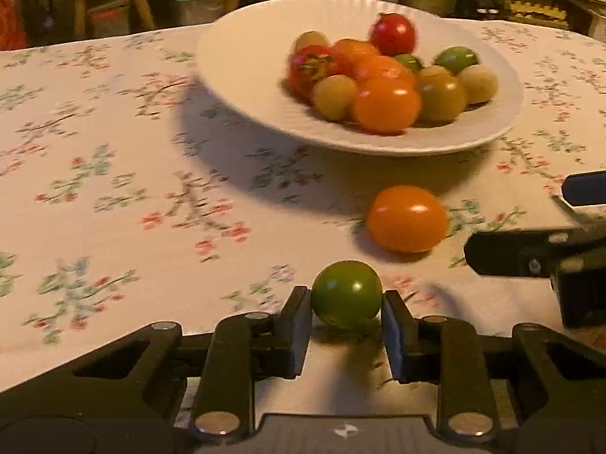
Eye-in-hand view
Reading the photo as a north-up map, which of the green tomato at (347, 293) or the orange tomato at (407, 218) would you reach first when walking in from its southern edge? Answer: the green tomato
If you pan a magnifier downward starting at the photo's top edge, which of the orange tomato at (407, 218) or the green tomato at (347, 293) does it pass over first? Answer: the orange tomato
